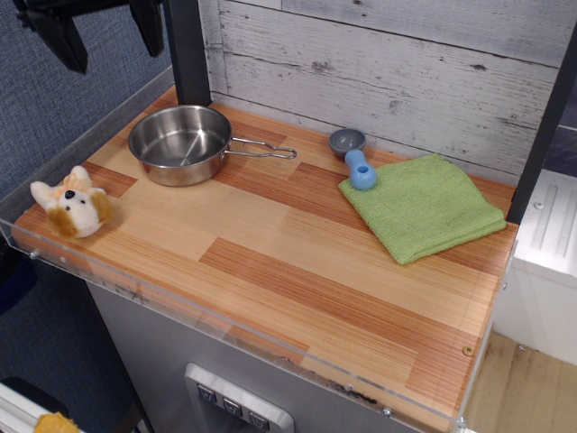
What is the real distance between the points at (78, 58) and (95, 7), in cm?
4.0
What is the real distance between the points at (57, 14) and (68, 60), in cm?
3.1
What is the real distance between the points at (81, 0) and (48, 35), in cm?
3.2
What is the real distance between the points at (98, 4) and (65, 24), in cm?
3.1
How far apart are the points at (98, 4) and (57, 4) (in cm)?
2.6
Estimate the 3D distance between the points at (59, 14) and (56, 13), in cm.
0.2
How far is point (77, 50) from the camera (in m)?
0.383
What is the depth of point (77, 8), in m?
0.356
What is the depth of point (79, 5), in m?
0.355
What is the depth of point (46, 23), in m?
0.351
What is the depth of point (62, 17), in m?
0.359
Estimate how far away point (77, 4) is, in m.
0.353
